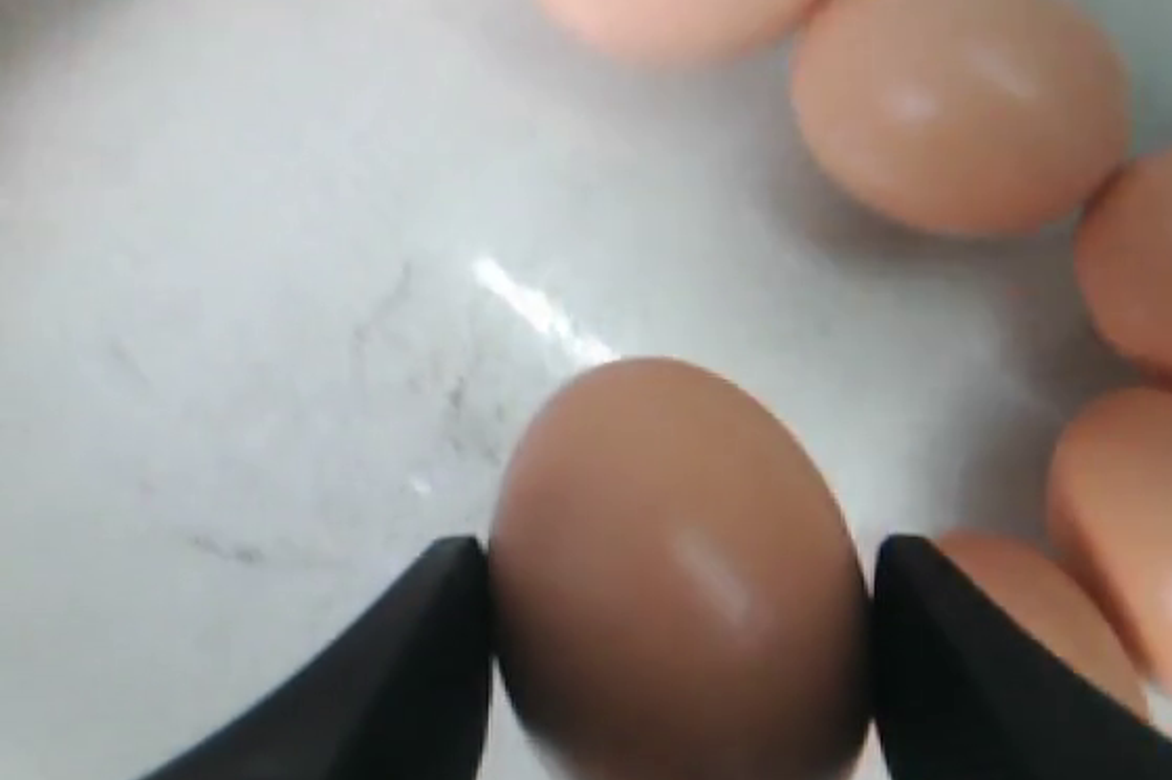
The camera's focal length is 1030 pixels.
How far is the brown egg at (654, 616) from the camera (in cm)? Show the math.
Physical size ~ 3.9 cm
Endpoints: (500, 616), (864, 616)
Size in the image = 864 - 500 = 364 px
Depth = focal length * physical size / size in the image = 1030 * 3.9 / 364 = 11.0 cm
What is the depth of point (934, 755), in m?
0.10
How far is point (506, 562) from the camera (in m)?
0.11
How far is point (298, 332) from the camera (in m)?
0.18
